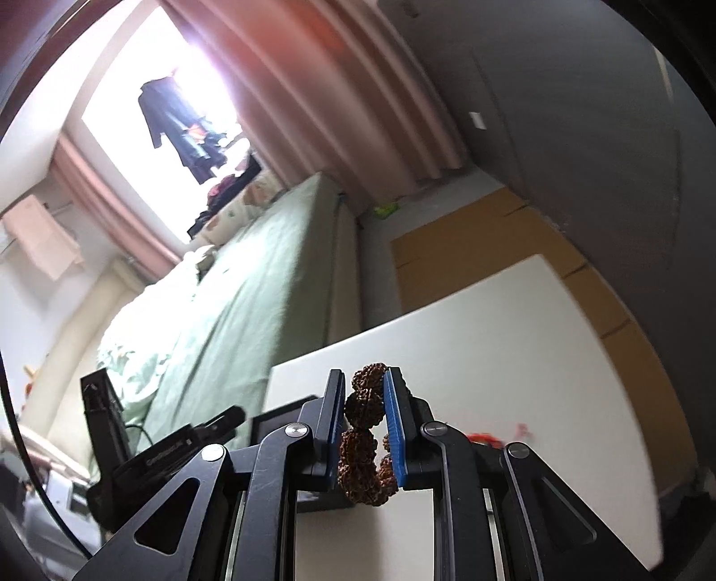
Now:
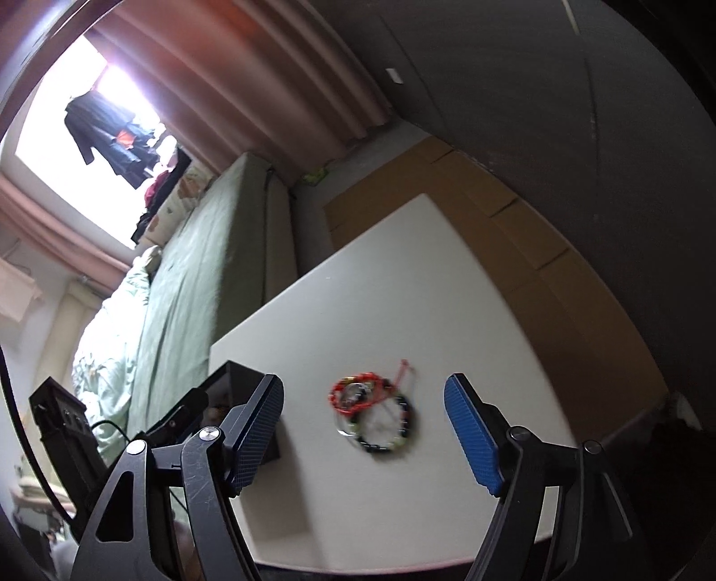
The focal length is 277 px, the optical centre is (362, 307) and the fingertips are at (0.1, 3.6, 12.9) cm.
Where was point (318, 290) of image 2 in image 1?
[408, 336]
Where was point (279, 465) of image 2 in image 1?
[352, 513]
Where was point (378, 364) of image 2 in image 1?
[487, 424]
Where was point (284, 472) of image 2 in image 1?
[357, 521]
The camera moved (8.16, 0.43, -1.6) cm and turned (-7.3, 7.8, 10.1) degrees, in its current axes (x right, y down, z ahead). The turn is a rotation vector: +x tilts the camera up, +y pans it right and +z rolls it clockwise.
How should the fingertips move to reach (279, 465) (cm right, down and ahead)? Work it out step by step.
Match in image 1: (352, 513)
Lens distortion: too large to triangulate
Depth ≈ 25.5 cm
Right of the camera ≈ -8.9 cm
Down from the camera ≈ 17.2 cm
From the fingertips = (right, down, depth) - fingertips = (-8.9, 17.2, 25.5) - (0.1, 3.6, 12.9) = (-9.0, 13.6, 12.6) cm
Between the fingers? no
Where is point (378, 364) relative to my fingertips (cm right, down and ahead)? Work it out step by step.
Match in image 1: (487, 424)
Lens distortion: too large to triangulate
Depth ≈ 24.8 cm
Right of the camera = (x - centre x) · depth / focal length = (378 - 362) · 24.8 / 277 = 1.4 cm
Down from the camera = (y - centre y) · depth / focal length = (364 - 307) · 24.8 / 277 = 5.1 cm
From the fingertips = (right, down, depth) - fingertips = (1.4, 5.1, 24.8) - (0.1, 3.6, 12.9) = (1.3, 1.5, 11.9) cm
Between the fingers? no
